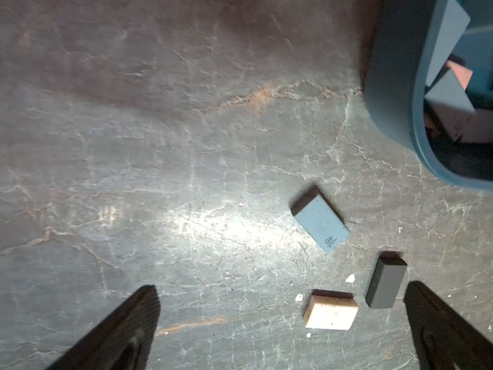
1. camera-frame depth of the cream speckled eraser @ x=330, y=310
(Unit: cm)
21.6 centimeters
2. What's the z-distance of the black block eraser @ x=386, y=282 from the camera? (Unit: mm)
223 millimeters
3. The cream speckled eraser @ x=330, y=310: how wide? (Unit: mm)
28 millimeters
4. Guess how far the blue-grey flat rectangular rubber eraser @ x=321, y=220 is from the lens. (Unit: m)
0.188 meters
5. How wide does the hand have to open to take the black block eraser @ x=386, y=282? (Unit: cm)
2.7 centimeters
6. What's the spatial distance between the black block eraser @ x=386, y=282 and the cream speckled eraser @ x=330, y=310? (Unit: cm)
5.5 centimeters
